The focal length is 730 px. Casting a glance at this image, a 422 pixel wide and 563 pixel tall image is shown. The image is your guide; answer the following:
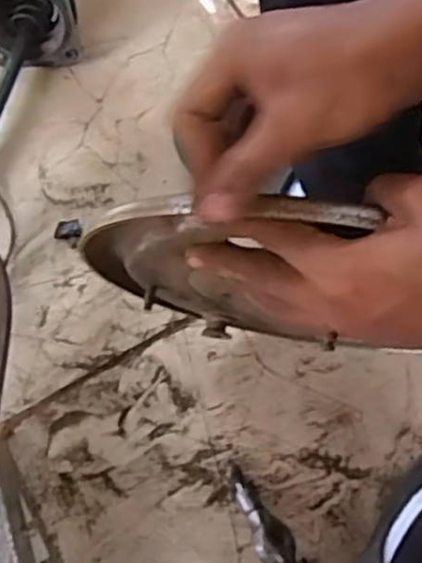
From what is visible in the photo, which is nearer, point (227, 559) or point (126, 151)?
point (227, 559)

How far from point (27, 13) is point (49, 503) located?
0.46m

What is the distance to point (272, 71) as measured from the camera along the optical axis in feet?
1.07

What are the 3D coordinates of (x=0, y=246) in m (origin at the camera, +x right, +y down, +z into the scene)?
(-0.196, -0.032, 0.666)

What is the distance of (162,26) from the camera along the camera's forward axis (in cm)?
73.8

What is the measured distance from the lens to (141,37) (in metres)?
0.73

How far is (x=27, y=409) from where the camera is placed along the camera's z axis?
0.62 m

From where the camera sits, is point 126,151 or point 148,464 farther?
point 126,151

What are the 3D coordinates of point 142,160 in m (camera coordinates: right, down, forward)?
(-0.067, -0.116, 0.698)

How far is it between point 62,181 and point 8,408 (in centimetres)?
21.8

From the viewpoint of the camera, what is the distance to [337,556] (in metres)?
0.60

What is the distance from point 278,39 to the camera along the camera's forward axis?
0.33 m

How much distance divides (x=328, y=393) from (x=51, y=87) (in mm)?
396

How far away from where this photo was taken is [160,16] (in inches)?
29.26

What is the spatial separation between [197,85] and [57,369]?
1.185ft

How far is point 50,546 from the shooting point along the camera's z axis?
1.950 feet

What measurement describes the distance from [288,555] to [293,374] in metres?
0.15

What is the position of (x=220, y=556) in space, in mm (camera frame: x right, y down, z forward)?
(6, 221, 594)

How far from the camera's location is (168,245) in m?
0.43

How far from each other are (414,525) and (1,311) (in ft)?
1.15
